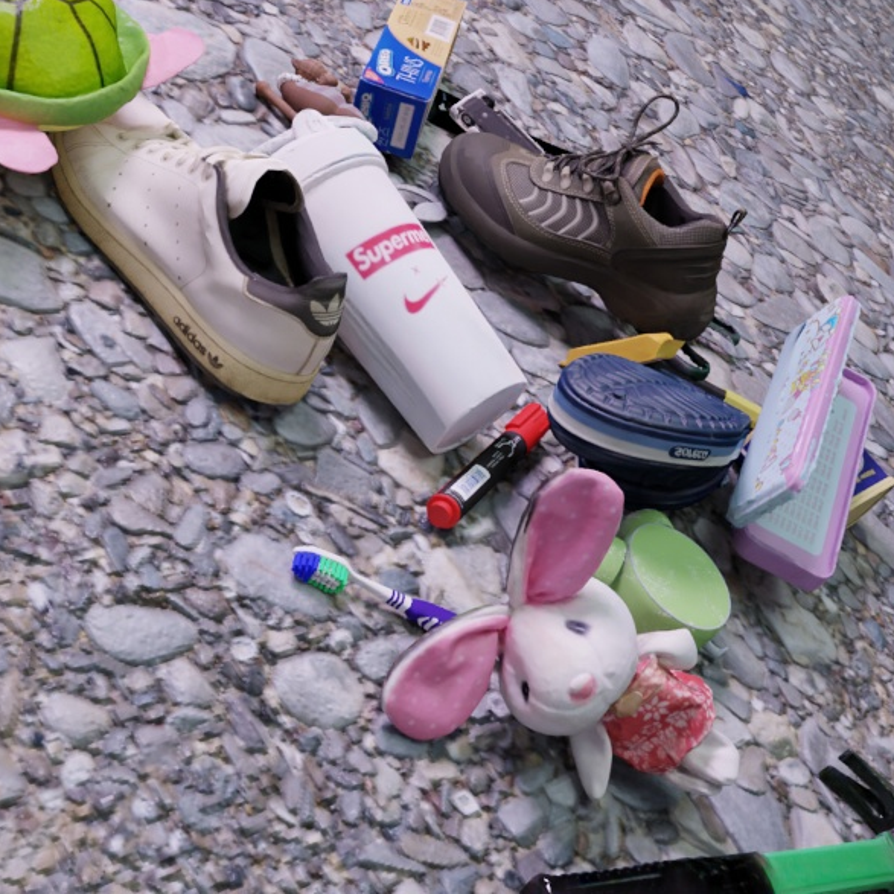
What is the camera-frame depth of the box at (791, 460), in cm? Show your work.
Edge pixels: (849, 295), (771, 573)
Physical span across the view ≈ 20.4 cm
Span in pixels = √((849 − 771)² + (573 − 295)²) = 289 px
Focal length ≈ 1400 px
Distance = focal length × physical span ÷ span in pixels = 1400 × 20.4 ÷ 289 = 98.8 cm
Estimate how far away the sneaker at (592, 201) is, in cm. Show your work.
Edge pixels: (455, 215), (745, 215)
Physical span across the view ≈ 20.9 cm
Span in pixels = 745 − 455 = 290 px
Distance = focal length × physical span ÷ span in pixels = 1400 × 20.9 ÷ 290 = 100.9 cm
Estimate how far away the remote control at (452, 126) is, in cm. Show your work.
Edge pixels: (429, 122), (570, 151)
Physical span across the view ≈ 12.2 cm
Span in pixels = √((570 − 429)² + (151 − 122)²) = 144 px
Distance = focal length × physical span ÷ span in pixels = 1400 × 12.2 ÷ 144 = 118.6 cm
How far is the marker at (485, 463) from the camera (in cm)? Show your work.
Edge pixels: (431, 525), (547, 411)
Physical span across the view ≈ 10.0 cm
Span in pixels = √((547 − 431)² + (525 − 411)²) = 163 px
Distance = focal length × physical span ÷ span in pixels = 1400 × 10.0 ÷ 163 = 85.9 cm
